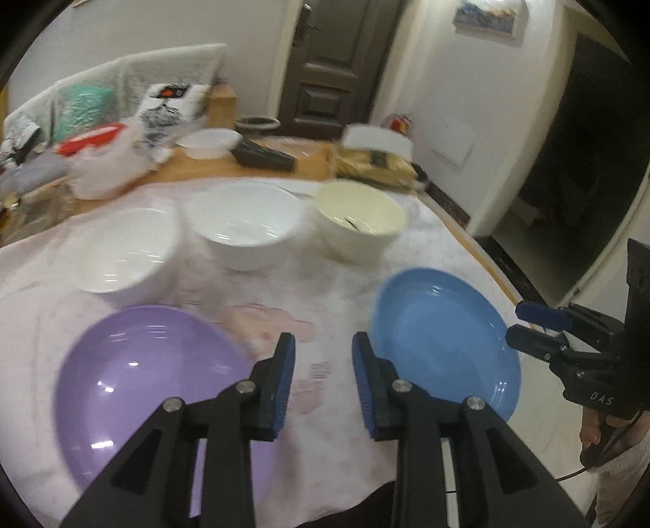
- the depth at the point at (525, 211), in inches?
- 83.7 inches
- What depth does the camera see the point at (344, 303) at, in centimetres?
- 26.3 centimetres
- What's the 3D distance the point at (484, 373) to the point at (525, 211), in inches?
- 118.4 inches
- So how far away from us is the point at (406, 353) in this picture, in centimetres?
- 22.5 centimetres
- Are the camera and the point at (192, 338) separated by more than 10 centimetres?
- yes
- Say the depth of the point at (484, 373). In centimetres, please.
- 22.3 centimetres
